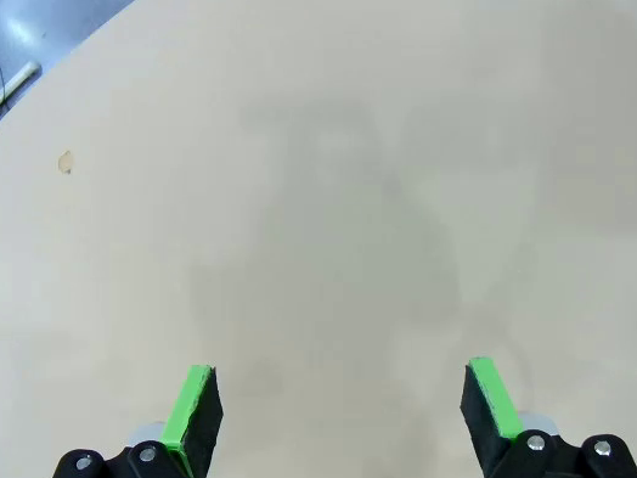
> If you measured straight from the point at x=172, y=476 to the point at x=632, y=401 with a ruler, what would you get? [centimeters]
Roughly 26.7 centimeters
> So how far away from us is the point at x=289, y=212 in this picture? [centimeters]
Roughly 26.5 centimeters
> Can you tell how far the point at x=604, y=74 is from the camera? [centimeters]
Roughly 24.6 centimeters
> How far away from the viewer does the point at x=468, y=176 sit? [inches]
Roughly 9.9 inches
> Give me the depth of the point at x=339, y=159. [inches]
Roughly 10.4 inches
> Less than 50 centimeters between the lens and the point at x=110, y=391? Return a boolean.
True
